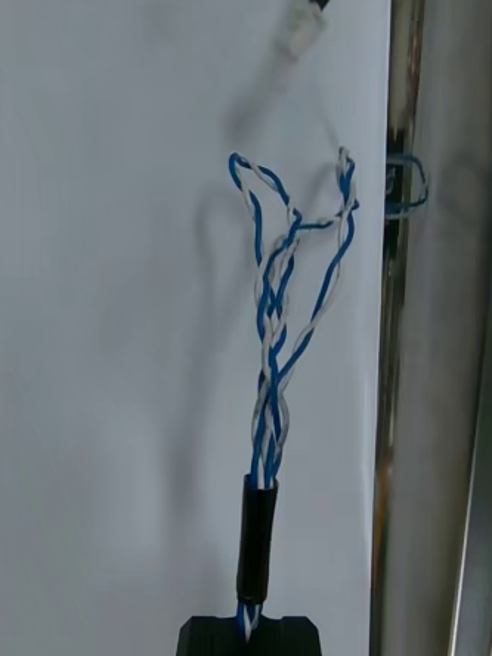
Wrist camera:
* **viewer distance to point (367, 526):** 6.3 in.
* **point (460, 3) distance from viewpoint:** 4.6 in.
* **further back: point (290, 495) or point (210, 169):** Point (290, 495).
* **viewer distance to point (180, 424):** 5.7 in.
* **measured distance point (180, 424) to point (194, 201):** 2.1 in.
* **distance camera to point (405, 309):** 5.6 in.
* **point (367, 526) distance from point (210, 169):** 4.1 in.
